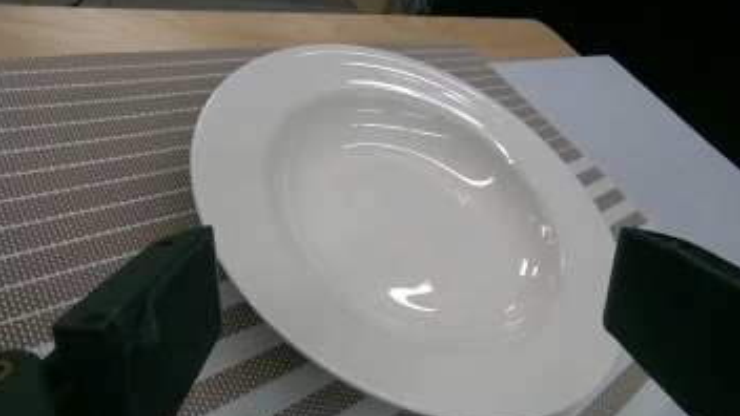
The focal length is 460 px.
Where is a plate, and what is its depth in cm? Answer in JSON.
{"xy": [413, 246], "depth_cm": 22.7}
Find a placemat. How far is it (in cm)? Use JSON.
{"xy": [57, 133], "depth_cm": 20.0}
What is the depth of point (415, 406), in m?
0.144
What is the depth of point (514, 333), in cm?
19.9
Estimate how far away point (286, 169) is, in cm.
21.1
